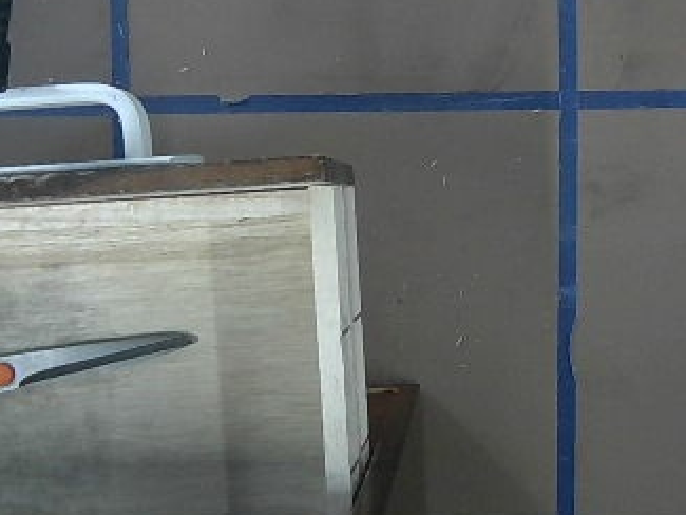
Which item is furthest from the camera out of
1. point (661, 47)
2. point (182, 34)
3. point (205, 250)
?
point (182, 34)

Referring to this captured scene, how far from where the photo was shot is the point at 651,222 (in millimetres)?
516

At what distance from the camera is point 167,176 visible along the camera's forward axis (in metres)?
0.420

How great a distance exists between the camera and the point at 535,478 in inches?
21.22

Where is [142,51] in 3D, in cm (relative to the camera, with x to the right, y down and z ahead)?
(-10.9, -11.3, 54.4)

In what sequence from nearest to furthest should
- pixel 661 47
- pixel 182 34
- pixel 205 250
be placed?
pixel 205 250
pixel 661 47
pixel 182 34

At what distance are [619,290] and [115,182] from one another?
269 mm

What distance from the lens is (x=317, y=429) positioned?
421 mm

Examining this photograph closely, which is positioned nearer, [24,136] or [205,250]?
[205,250]

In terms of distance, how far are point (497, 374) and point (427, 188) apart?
109mm

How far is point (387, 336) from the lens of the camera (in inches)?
21.34

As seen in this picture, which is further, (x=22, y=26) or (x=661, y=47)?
(x=22, y=26)

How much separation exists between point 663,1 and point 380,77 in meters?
0.157

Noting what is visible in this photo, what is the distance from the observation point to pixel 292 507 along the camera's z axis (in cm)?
42.3

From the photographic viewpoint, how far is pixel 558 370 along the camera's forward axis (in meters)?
0.531

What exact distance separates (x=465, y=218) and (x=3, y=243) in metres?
0.232

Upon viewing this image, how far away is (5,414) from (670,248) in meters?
0.337

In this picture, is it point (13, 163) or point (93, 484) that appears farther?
point (13, 163)

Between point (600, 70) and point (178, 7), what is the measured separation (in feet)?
0.759

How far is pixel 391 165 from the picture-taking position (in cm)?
53.2

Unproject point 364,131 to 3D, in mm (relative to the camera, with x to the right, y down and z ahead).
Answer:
(12, -68, 532)

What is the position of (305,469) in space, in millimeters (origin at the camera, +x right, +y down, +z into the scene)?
(-15, 89, 422)

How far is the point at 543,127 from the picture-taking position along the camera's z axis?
519 millimetres
